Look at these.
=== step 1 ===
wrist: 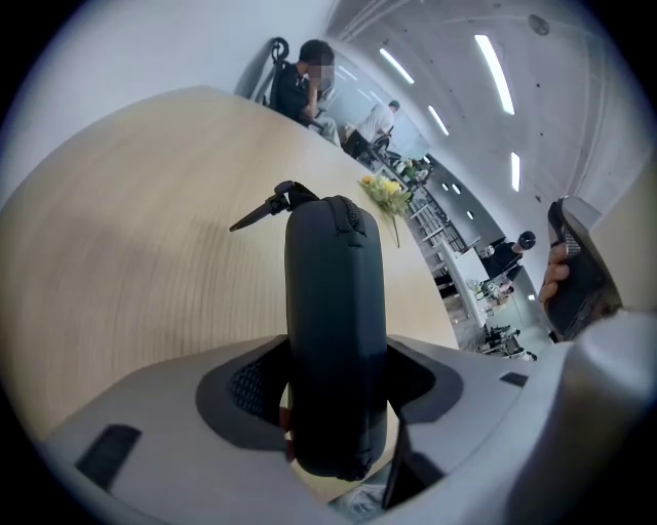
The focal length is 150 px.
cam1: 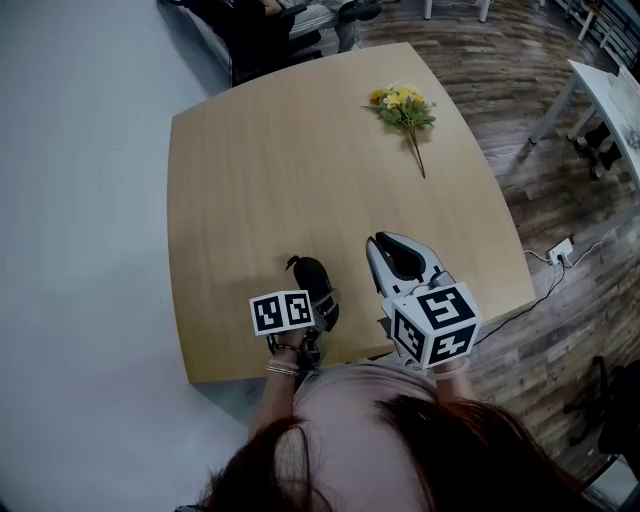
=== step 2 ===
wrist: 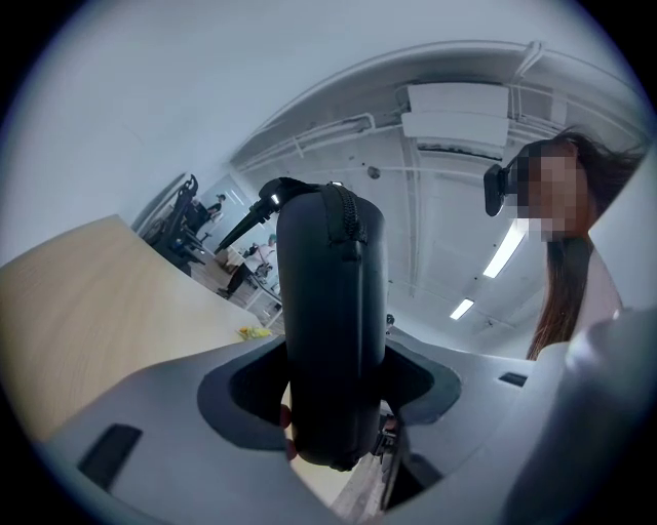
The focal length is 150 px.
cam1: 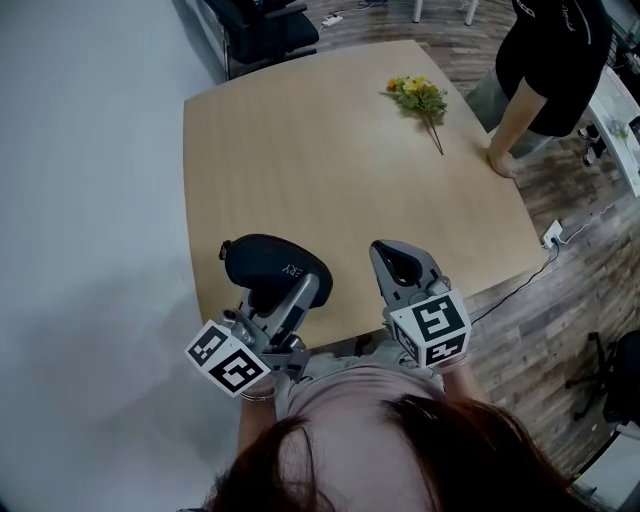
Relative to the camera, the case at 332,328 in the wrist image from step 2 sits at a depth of 0.07m.
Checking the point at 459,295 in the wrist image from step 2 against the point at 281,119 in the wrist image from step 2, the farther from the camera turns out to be the point at 459,295 in the wrist image from step 2.
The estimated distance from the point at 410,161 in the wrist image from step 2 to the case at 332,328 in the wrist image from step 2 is 2.70m.
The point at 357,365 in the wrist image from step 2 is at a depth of 0.07m.
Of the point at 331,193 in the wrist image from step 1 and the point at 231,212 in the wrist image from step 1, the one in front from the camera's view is the point at 231,212 in the wrist image from step 1.
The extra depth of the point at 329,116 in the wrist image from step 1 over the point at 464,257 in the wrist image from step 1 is 2.25m.
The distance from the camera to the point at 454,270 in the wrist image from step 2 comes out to 2.84m.
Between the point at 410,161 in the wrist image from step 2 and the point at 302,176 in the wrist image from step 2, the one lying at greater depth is the point at 302,176 in the wrist image from step 2.
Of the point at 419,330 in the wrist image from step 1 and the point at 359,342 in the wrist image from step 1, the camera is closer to the point at 359,342 in the wrist image from step 1.
